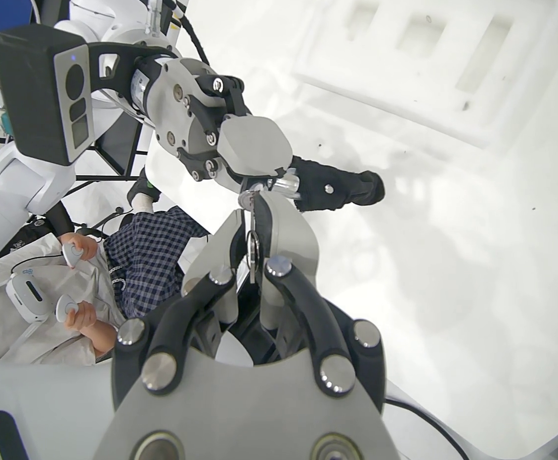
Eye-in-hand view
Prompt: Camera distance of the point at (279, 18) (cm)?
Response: About 39.9 centimeters

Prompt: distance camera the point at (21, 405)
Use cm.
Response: About 18.6 centimeters

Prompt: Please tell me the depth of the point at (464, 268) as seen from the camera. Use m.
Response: About 0.356 meters

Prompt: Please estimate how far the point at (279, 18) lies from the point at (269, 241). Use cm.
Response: About 50.5 centimeters

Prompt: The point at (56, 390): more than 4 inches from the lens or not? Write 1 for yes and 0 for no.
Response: 1

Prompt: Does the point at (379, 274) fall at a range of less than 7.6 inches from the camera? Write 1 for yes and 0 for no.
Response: 0

